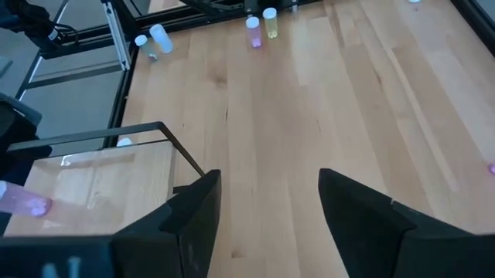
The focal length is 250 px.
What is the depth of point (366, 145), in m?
0.399
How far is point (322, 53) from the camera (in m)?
0.514
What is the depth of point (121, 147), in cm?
31.1
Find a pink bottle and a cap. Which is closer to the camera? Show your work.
Pink bottle: at (21, 201), depth ≈ 25.8 cm
Cap: at (271, 11), depth ≈ 51.5 cm
Compare the depths: 25.8 < 51.5
Closer: pink bottle
